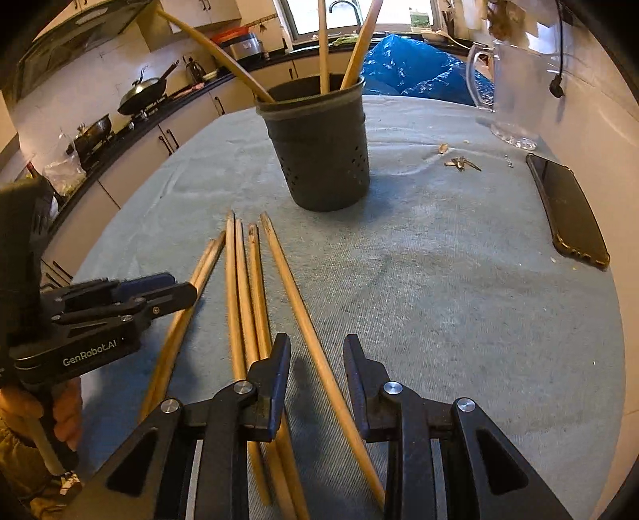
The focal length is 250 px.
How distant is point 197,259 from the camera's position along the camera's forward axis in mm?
204

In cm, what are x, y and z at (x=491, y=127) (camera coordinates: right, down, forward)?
(25.9, -21.8, 23.7)

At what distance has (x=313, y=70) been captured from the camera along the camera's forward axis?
1.024m

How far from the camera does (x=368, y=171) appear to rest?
0.626ft

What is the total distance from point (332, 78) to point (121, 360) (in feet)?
0.995

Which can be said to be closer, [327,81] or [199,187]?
[327,81]

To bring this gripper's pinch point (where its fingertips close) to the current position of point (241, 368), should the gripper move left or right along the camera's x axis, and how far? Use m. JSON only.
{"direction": "left", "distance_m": 0.045}

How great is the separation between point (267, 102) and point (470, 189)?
188 mm

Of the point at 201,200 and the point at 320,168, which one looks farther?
the point at 201,200

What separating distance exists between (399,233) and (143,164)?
1.135 m

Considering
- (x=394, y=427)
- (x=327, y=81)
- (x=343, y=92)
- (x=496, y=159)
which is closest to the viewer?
(x=394, y=427)

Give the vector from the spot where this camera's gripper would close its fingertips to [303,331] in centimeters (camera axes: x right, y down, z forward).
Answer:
(-0.8, -0.4, 1.3)

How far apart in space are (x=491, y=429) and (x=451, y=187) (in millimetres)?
200

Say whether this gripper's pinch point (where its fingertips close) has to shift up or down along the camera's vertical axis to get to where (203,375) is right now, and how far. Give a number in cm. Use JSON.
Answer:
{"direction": "down", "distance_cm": 2.9}

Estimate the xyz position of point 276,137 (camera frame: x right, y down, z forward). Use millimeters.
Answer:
(-27, -97, 151)

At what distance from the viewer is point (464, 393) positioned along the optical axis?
10.3 centimetres

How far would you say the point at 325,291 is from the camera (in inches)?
6.23

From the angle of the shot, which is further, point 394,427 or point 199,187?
point 199,187

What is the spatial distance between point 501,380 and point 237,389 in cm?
13.6

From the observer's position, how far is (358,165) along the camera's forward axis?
0.172m

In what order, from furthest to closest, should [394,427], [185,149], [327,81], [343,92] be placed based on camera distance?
[185,149], [327,81], [343,92], [394,427]

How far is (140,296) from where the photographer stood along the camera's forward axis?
13.2 centimetres

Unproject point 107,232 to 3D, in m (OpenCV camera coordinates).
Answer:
(-0.361, -0.077, 0.308)

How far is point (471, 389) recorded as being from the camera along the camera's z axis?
103 millimetres

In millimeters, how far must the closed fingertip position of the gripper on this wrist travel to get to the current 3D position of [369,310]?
39

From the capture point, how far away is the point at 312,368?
0.132m

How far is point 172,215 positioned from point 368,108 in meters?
0.333
